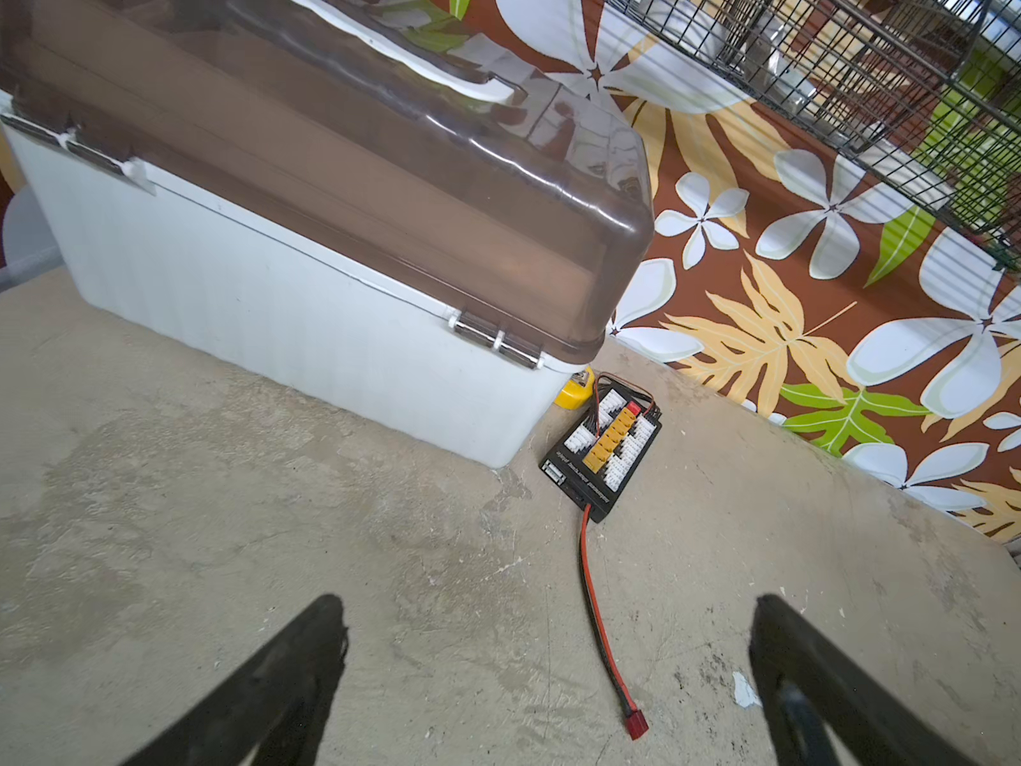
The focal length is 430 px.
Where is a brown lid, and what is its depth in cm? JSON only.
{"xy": [468, 179], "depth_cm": 19.9}
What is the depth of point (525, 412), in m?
0.28
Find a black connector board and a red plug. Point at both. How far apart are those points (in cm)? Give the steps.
Black connector board: pixel (591, 488), depth ~ 35.5 cm
Red plug: pixel (634, 722), depth ~ 26.5 cm
Difference across the image ~ 11.6 cm
Depth difference = 35.5 - 26.5 = 9.0 cm
Straight-line distance = sqrt(difference across the image**2 + depth difference**2) = sqrt(11.6**2 + 9.0**2) = 14.7 cm
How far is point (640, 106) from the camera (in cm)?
42.3
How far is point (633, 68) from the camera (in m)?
0.41
